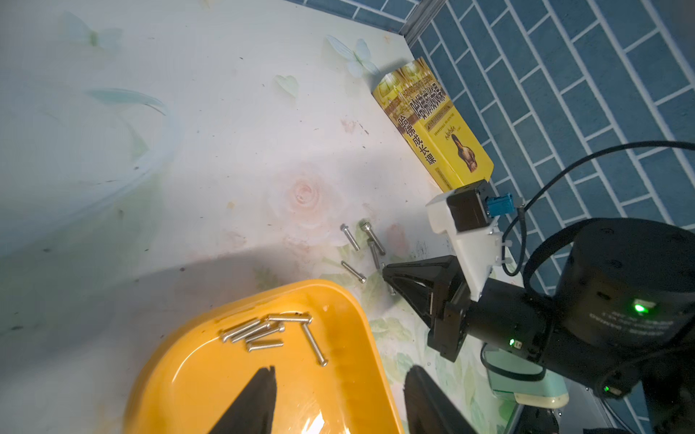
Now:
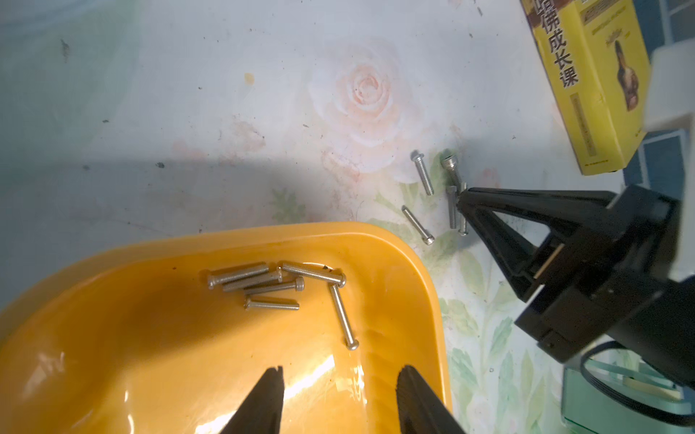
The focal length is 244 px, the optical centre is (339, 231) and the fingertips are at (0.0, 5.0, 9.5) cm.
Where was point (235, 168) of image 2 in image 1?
[229, 261]
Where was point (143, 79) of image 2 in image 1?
[167, 220]
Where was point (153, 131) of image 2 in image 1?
[175, 249]
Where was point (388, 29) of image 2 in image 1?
[311, 156]
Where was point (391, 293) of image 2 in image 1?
[341, 321]
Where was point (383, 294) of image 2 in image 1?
[336, 323]
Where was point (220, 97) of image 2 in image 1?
[214, 219]
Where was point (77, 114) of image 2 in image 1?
[129, 249]
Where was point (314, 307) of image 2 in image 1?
[293, 341]
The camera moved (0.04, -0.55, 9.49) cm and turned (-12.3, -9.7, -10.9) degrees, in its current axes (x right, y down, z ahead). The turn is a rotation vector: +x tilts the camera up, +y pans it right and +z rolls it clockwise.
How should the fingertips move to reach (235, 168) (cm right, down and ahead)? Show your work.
Same point in image 1: (229, 261)
Lens distortion: small
With the camera's turn undone = (229, 261) rotated by (12.3, 9.7, 10.9) degrees = (276, 192)
Parallax in x = 276 - 235 = 41 px
Pixels from centre = 276 - 339 = -63 px
Depth = (focal length * move right - pixels from centre * move ahead) / parallax = (244 * 0.04 - (-63) * 9.49) / 41 = (9.76 - (-597.87)) / 41 = 607.63 / 41 = 14.8 cm
Right of the camera ~ -6.3 cm
Down from the camera ~ -3.6 cm
Offset = (right, down, depth) - fingertips = (-6.3, -3.6, 14.8) - (0.0, 5.0, 9.5) = (-6.3, -8.6, 5.3) cm
Between the fingers? no
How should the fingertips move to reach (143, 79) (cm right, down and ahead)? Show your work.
Same point in image 1: (167, 220)
Lens distortion: small
With the camera's turn undone = (167, 220) rotated by (12.3, 9.7, 10.9) degrees = (226, 143)
Parallax in x = 226 - 143 = 83 px
Pixels from centre = 226 - 339 = -113 px
Depth = (focal length * move right - pixels from centre * move ahead) / parallax = (244 * 0.04 - (-113) * 9.49) / 83 = (9.76 - (-1072.37)) / 83 = 1082.13 / 83 = 13.0 cm
Right of the camera ~ -10.4 cm
Down from the camera ~ -7.6 cm
Offset = (right, down, depth) - fingertips = (-10.4, -7.6, 13.0) - (0.0, 5.0, 9.5) = (-10.4, -12.6, 3.5) cm
Between the fingers? no
